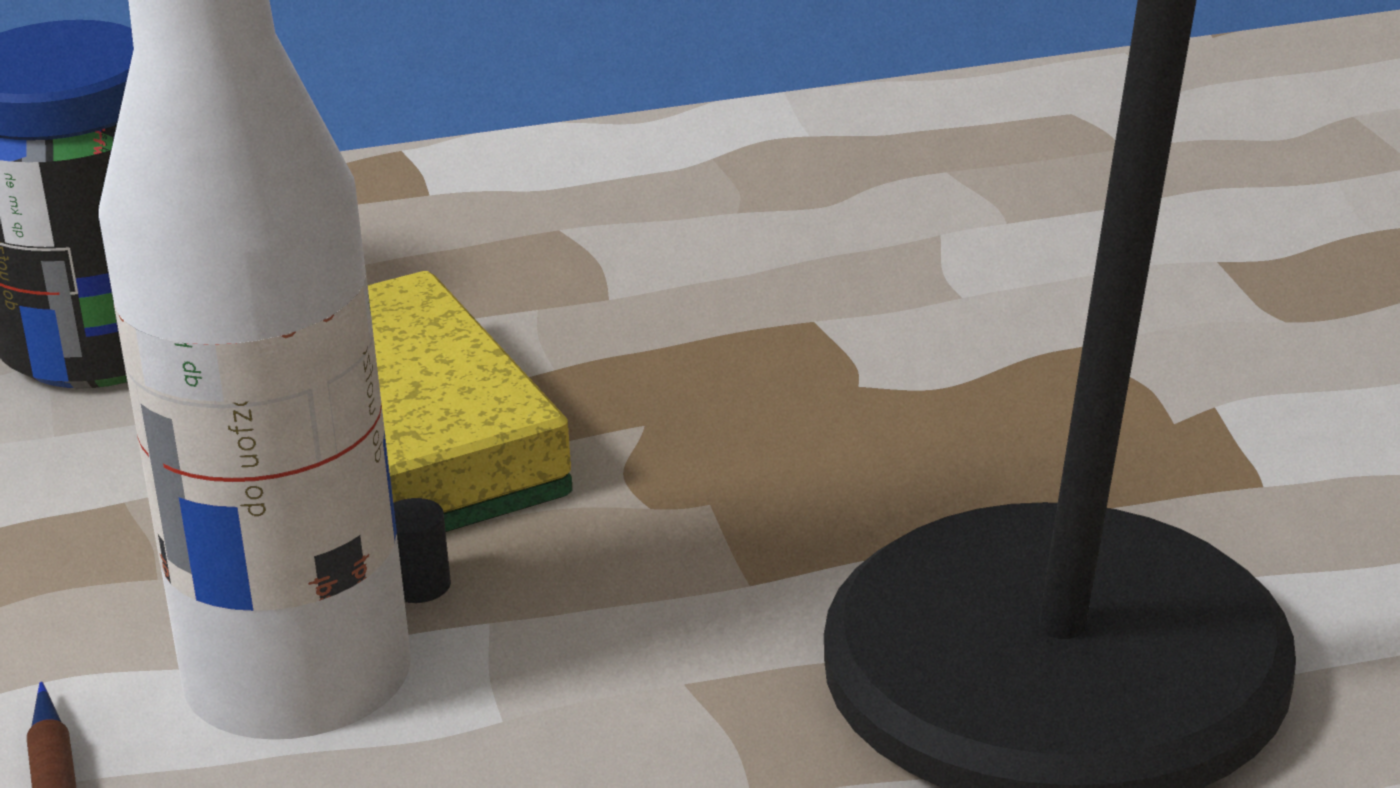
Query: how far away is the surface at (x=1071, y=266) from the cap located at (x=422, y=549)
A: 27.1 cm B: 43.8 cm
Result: A
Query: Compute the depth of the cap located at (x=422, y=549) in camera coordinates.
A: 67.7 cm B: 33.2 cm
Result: A
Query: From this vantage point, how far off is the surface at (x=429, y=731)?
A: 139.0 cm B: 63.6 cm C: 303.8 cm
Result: B
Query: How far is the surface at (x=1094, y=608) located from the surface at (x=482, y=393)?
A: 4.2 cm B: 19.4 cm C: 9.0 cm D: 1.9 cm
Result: B
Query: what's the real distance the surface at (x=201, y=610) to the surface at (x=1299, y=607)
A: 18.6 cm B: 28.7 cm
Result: B
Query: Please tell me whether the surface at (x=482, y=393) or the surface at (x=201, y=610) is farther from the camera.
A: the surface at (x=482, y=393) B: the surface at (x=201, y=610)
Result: A
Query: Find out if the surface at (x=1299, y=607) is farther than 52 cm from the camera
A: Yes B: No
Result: A
